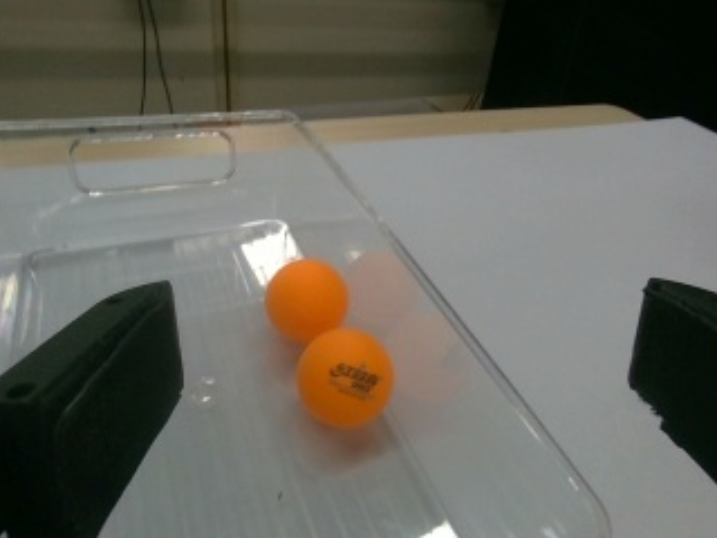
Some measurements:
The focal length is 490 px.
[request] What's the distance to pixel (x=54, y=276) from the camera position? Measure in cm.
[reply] 26.7 centimetres
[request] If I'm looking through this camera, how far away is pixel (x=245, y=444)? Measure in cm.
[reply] 20.3 centimetres
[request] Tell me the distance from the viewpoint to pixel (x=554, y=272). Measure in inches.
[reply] 12.9 inches
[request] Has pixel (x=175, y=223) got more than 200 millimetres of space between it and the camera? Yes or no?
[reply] Yes
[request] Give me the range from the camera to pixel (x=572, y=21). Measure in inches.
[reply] 51.7 inches
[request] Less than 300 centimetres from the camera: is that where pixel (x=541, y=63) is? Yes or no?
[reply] Yes
